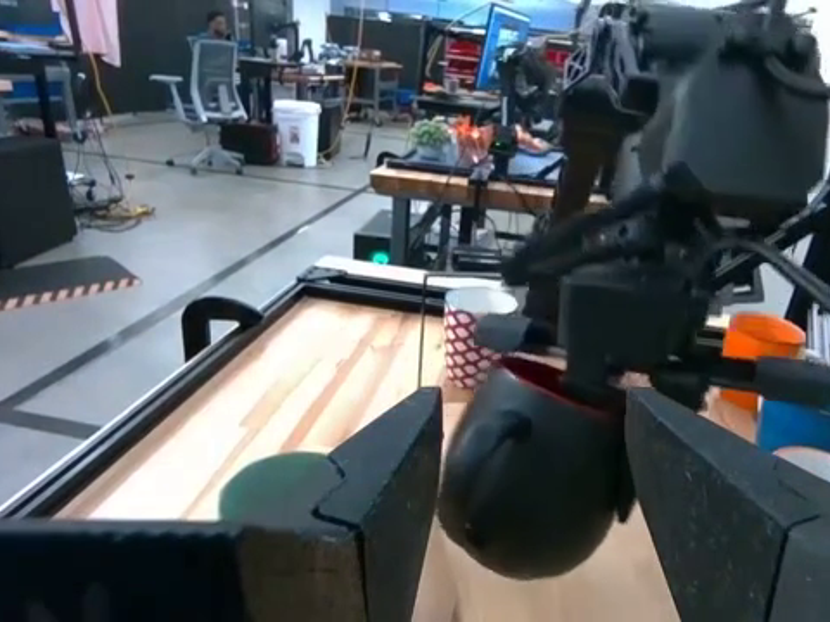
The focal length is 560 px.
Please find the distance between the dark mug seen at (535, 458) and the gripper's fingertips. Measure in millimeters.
About 185 millimetres.

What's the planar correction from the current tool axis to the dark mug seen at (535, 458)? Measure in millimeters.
Right: 12 millimetres, down: 111 millimetres.

